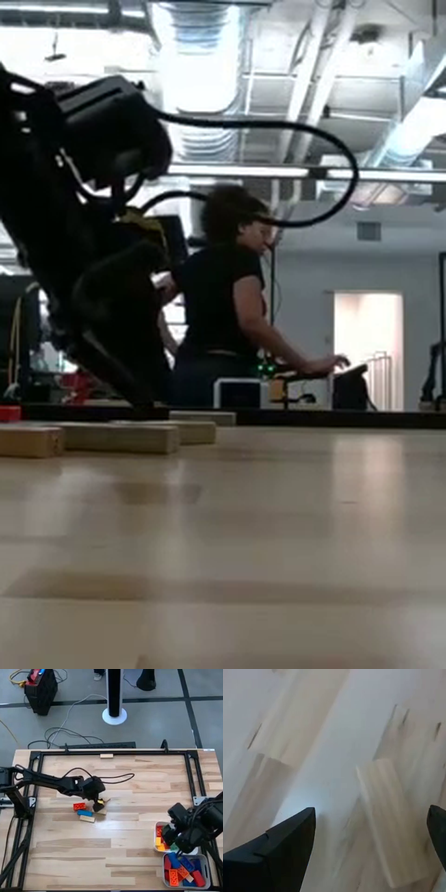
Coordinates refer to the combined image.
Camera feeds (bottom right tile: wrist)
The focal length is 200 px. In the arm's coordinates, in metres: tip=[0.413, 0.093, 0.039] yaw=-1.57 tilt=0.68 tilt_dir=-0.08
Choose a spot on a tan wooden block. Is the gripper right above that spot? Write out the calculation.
Tan wooden block: pixel (390, 821)
Where the gripper would land: (365, 824)
Offset right in the picture ≈ 0.018 m
Offset up in the picture ≈ 0.002 m
Picture right, in the arm's axes = (cos(yaw), sin(yaw)) = (cos(-1.57), sin(-1.57)) = (0.001, -1.000)
Picture up, in the arm's axes = (-sin(yaw), cos(yaw)) = (1.000, 0.001)
Move = offset right × picture right + offset up × picture up = 0.018 × (0.001, -1.000) + 0.002 × (1.000, 0.001) = (0.002, -0.018) m
New position = tip + move = (0.413, 0.093) + (0.002, -0.018) = (0.415, 0.075) m
Distance to move = √(0.002² + (-0.018)²) = 0.018 m
Lined up (within 0.02 m)? 0.018 < 0.02, so yes
